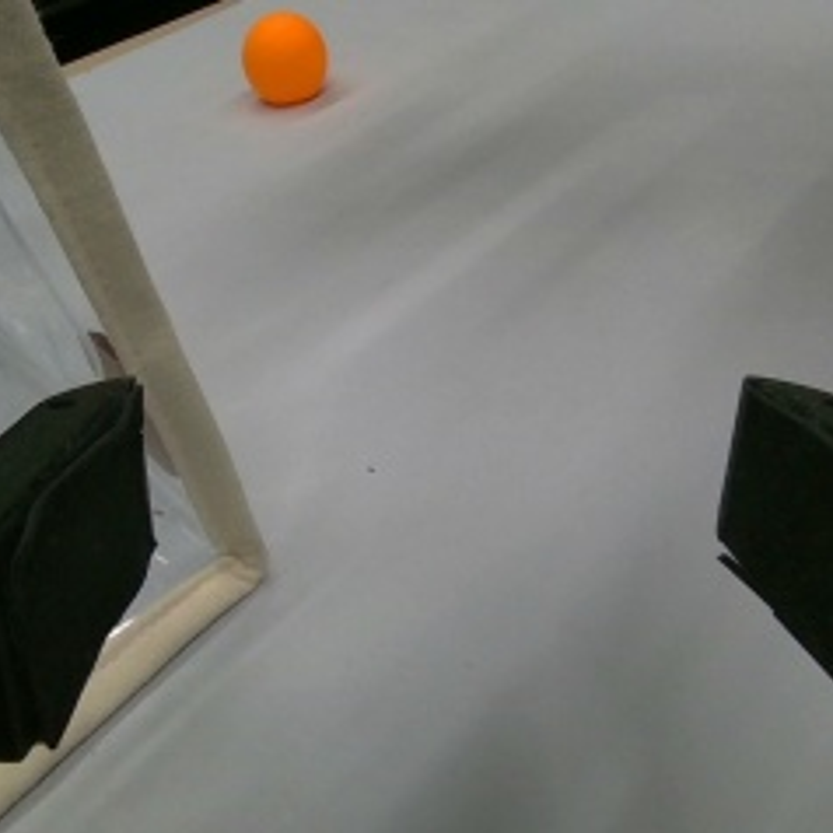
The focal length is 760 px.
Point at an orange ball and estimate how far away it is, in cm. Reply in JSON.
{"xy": [285, 57], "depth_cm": 34.3}
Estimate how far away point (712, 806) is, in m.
0.13
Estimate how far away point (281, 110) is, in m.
0.36
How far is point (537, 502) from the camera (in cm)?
17.6
